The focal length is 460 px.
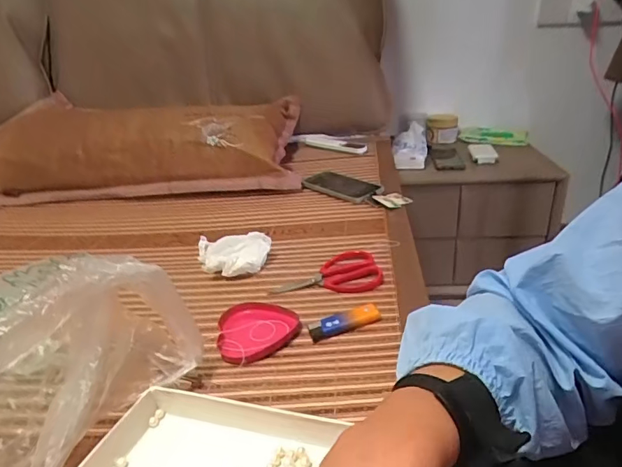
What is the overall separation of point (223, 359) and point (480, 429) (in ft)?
0.99

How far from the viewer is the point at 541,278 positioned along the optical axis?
309 millimetres

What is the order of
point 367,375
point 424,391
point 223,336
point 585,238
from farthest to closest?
point 223,336 > point 367,375 > point 585,238 > point 424,391

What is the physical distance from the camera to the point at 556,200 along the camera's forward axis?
3.845 ft

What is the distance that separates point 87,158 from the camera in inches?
39.37

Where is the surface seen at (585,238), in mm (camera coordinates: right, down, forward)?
(177, 3, 296)

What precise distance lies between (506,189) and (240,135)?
2.248 ft

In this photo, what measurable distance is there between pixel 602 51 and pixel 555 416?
1.25m

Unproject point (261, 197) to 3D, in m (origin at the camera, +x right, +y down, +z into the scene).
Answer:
(-0.096, -0.070, 0.896)

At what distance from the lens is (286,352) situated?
484 mm

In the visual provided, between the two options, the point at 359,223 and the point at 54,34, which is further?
the point at 54,34

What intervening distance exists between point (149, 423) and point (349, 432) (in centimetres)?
24.4

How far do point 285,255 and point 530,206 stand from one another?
31.16 inches

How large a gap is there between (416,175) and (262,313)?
0.78 m

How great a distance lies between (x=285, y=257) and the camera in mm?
675

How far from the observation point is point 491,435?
0.24 metres

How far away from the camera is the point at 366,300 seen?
553mm

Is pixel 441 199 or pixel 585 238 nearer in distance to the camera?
pixel 585 238

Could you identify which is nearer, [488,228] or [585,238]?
[585,238]

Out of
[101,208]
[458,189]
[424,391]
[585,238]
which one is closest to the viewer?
[424,391]

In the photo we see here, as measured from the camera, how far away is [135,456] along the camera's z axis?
39.3 cm

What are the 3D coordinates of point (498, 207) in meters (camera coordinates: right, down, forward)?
(0.484, -0.068, 1.182)

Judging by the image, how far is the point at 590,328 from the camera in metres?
0.28
